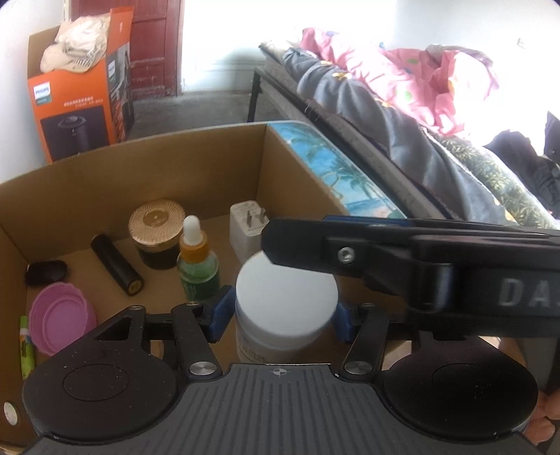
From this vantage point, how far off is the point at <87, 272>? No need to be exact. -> About 210 millimetres.
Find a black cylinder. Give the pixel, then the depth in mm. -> <117, 268>, 205 millimetres
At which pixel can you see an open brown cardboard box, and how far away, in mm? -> <105, 182>, 195 millimetres
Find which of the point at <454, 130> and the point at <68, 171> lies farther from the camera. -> Probably the point at <454, 130>.
